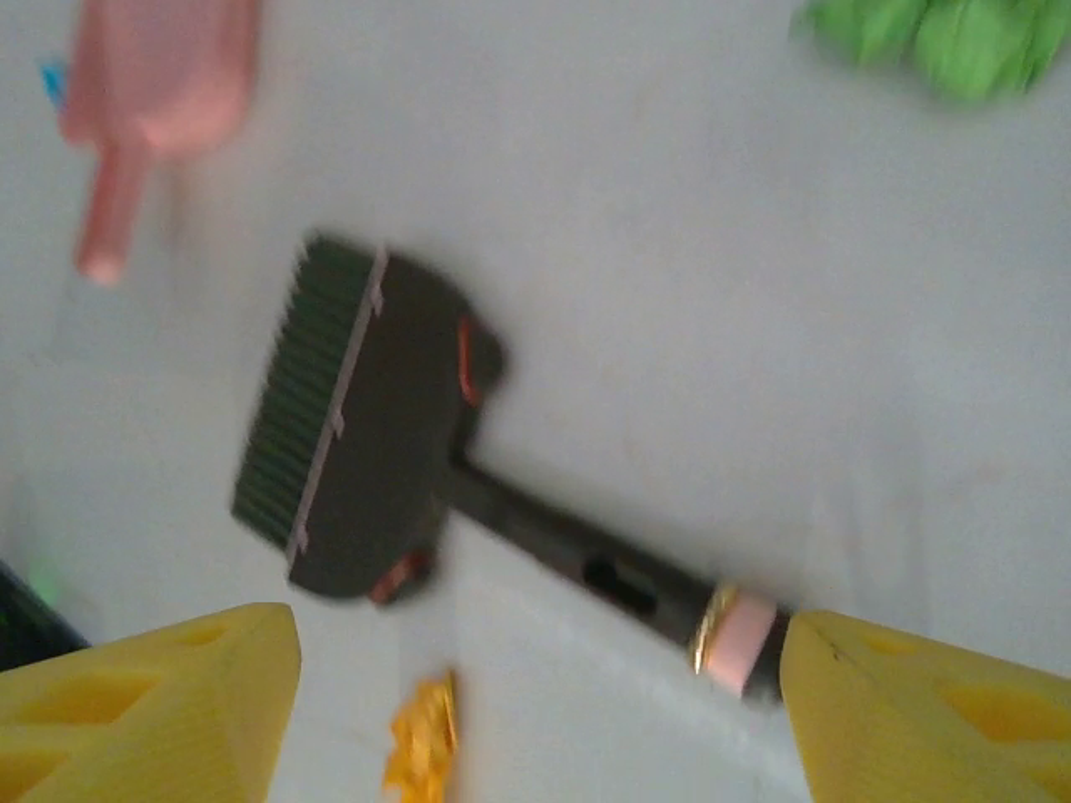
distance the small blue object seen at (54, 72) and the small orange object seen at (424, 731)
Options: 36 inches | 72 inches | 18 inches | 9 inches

18 inches

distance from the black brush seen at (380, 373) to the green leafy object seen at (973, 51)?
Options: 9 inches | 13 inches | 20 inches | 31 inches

9 inches

